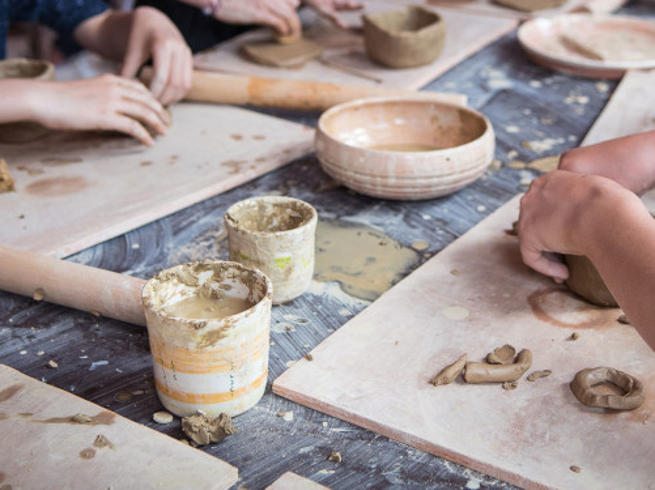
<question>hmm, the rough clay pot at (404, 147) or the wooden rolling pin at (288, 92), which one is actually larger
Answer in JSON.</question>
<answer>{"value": "wooden rolling pin"}</answer>
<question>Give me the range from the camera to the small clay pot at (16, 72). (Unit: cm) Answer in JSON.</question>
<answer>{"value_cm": 130}</answer>
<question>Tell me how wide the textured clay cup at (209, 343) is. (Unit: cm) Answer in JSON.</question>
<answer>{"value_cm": 9}</answer>
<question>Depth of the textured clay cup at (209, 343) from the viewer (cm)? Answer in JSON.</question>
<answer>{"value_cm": 87}</answer>
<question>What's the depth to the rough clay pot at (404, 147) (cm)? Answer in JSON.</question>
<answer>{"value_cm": 120}</answer>
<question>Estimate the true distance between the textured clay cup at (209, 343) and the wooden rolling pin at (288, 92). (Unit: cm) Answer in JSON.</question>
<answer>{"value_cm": 49}</answer>
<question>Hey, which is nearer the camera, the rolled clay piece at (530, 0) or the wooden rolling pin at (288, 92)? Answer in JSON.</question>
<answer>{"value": "wooden rolling pin"}</answer>
